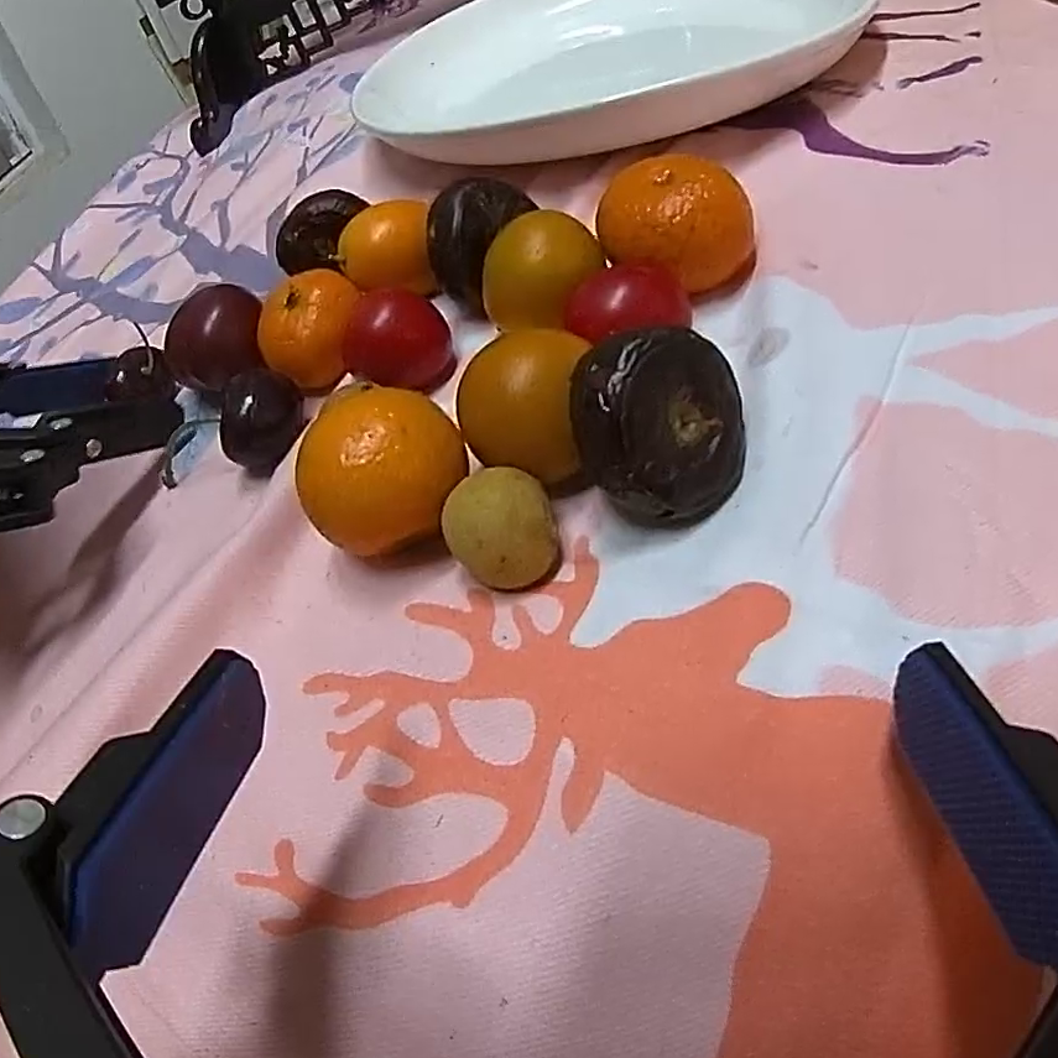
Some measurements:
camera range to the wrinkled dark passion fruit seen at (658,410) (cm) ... 15.2
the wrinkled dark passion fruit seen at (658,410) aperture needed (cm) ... 3.7
